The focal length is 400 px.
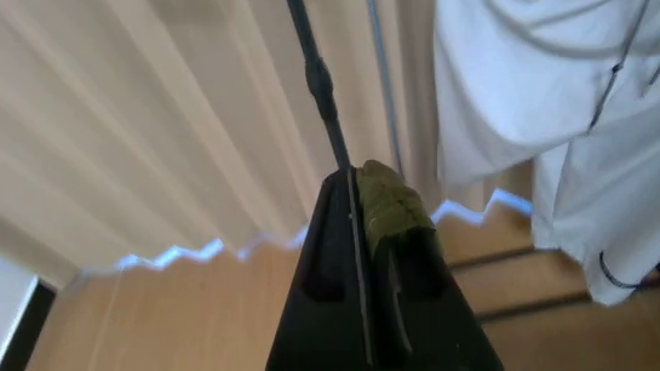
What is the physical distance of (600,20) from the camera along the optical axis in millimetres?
495

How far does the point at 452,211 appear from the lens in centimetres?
126.2

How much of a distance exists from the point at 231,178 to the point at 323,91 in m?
0.55

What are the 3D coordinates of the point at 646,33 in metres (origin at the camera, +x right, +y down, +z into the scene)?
(0.352, -0.169, 0.441)

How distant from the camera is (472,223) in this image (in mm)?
1246

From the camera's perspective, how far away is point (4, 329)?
4.168 ft

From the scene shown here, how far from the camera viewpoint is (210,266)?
4.443 ft

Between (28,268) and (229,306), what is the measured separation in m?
0.74

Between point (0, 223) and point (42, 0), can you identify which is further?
point (0, 223)

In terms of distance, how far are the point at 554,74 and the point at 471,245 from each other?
28.11 inches

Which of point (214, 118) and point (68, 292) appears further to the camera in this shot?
point (68, 292)

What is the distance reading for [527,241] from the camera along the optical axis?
1.19 metres

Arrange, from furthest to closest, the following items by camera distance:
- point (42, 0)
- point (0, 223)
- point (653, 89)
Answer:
point (0, 223) > point (42, 0) > point (653, 89)

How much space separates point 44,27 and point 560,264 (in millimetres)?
1319

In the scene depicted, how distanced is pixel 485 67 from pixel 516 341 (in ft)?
2.47

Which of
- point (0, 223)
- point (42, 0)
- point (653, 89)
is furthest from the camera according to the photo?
point (0, 223)

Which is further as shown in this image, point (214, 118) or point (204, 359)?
point (204, 359)

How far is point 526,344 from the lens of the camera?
1.02 meters

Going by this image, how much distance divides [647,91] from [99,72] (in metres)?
0.87

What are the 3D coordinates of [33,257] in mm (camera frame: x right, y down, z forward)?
(-986, 240, 1287)

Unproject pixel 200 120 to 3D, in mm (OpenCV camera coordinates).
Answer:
(-281, -141, 856)

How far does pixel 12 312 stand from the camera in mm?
1306

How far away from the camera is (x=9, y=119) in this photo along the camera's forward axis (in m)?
0.82
